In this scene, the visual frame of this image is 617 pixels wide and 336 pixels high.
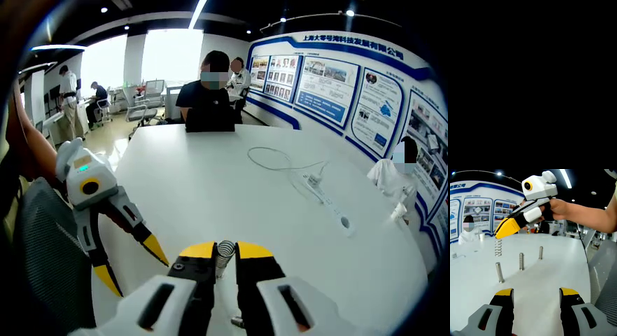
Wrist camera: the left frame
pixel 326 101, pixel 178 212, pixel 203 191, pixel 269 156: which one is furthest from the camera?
pixel 326 101

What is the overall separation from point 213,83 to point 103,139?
2.580 m

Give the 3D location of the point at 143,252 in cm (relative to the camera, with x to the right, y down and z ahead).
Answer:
(-14.0, 13.4, 19.3)

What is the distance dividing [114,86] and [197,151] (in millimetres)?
4602

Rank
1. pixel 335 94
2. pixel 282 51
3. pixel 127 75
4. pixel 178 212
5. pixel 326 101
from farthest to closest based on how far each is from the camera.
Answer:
pixel 127 75
pixel 282 51
pixel 326 101
pixel 335 94
pixel 178 212

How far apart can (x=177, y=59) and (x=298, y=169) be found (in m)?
4.446

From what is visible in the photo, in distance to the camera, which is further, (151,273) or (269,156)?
(269,156)

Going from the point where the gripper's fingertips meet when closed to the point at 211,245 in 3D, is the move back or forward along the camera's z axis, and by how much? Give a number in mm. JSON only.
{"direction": "back", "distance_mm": 29}

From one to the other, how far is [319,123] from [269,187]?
7.526 ft

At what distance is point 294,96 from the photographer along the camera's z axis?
7.816 feet

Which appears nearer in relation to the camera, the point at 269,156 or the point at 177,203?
the point at 177,203

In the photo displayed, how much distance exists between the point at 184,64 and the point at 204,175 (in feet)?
14.343

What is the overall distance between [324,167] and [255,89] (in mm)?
3860

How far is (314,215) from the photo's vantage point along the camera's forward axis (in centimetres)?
31.4

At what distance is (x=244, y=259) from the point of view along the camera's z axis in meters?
0.079

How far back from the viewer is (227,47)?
324.5cm

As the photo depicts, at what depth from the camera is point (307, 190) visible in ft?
1.295

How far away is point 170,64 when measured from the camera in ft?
10.214

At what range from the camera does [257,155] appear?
520mm

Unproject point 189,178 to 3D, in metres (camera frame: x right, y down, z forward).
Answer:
(-0.095, 0.016, 0.367)

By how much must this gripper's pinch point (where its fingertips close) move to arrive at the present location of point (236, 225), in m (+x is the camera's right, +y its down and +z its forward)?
(0.015, 0.040, 0.149)

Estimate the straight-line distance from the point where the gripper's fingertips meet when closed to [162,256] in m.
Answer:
0.104

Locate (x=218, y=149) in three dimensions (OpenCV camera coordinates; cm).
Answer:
(-3.0, -8.2, 51.4)

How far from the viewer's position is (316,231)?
0.275 m

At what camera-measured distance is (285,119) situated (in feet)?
9.097

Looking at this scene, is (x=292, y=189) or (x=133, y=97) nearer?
(x=292, y=189)

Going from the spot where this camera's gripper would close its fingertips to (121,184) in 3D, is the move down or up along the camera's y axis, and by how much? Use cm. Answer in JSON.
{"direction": "up", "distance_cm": 3.2}
